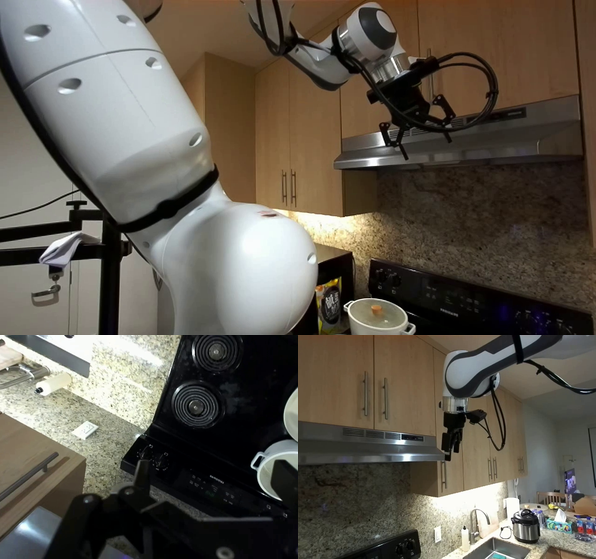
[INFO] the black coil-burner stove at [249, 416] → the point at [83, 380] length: 84.3 cm
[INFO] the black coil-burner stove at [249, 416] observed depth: 90.0 cm
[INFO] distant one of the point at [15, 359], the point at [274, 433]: the point at [15, 359]
